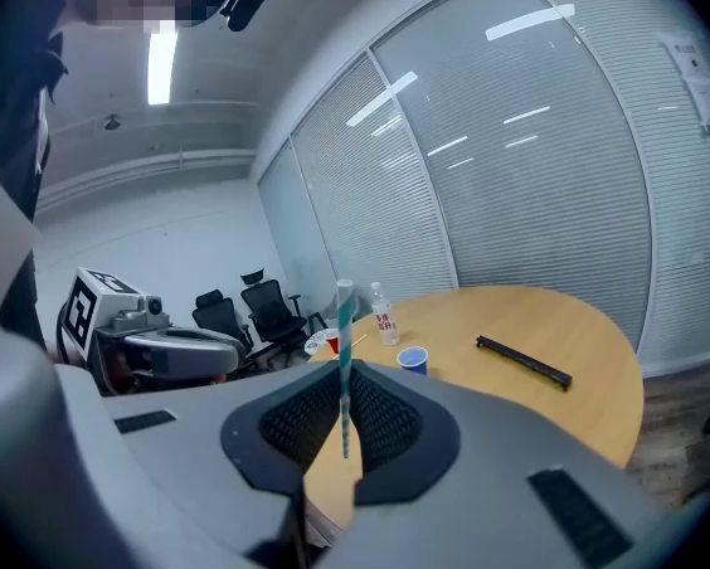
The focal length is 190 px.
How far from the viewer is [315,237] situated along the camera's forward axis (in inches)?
73.84

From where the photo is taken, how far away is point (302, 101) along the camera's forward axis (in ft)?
4.081

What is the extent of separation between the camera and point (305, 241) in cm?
202.9

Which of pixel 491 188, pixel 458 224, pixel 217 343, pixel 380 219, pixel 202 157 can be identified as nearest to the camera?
pixel 217 343

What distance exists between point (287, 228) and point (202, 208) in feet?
4.400

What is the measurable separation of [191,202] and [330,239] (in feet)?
7.035

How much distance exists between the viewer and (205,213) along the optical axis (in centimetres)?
210.2

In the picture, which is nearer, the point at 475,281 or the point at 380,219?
the point at 475,281

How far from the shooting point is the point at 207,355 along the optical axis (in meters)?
0.130

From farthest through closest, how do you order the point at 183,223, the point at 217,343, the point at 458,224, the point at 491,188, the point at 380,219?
the point at 183,223 → the point at 380,219 → the point at 458,224 → the point at 491,188 → the point at 217,343

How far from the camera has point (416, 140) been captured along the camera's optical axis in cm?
88.2

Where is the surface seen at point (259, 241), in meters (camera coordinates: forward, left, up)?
(2.584, 1.414, 0.632)

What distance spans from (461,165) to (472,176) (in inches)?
3.32

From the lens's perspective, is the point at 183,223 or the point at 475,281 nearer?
the point at 475,281

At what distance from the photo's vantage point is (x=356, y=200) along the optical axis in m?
1.347

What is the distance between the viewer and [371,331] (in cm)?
81.3

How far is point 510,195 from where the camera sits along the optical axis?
707 millimetres

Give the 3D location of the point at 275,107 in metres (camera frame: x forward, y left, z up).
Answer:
(1.497, 0.884, 1.953)

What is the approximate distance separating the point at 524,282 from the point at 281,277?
2.817 m

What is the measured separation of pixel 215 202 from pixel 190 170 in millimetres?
646

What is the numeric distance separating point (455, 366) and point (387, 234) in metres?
1.010

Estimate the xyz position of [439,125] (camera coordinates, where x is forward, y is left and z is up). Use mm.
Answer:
(765, -462, 835)

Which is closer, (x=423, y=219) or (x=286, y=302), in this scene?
(x=423, y=219)
